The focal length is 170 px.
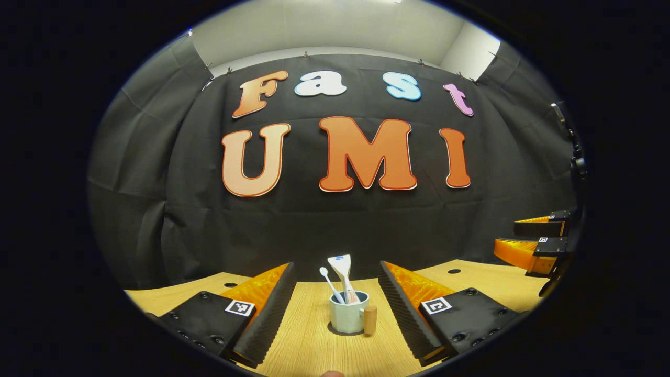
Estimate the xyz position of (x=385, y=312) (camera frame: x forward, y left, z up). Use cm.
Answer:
(31.3, -13.1, -34.8)

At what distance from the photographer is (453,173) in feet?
1.96

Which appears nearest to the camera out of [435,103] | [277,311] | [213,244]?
[277,311]

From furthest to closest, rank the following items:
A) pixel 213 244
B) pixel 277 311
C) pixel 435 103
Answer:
pixel 435 103 → pixel 213 244 → pixel 277 311

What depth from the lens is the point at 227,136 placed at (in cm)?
56.6

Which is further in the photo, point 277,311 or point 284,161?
point 284,161

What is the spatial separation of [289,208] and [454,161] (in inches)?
28.70

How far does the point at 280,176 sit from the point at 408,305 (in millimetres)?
560

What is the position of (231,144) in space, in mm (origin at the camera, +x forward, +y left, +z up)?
(563, 419, 227)

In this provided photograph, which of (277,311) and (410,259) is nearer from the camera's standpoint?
(277,311)

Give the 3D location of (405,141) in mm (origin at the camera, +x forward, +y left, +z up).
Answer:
(593, -282, 235)

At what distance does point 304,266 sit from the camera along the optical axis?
55.8cm

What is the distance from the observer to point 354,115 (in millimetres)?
591

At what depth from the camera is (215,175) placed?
559mm

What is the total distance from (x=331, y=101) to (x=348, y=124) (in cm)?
15.3

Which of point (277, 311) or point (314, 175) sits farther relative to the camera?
point (314, 175)

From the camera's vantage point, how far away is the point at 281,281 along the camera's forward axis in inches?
4.01

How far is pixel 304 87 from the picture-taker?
1.987 feet

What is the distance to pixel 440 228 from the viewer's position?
579mm

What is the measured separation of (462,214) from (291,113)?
887mm

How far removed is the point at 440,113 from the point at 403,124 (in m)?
0.28

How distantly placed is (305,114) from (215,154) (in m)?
0.43

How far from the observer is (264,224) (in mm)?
554
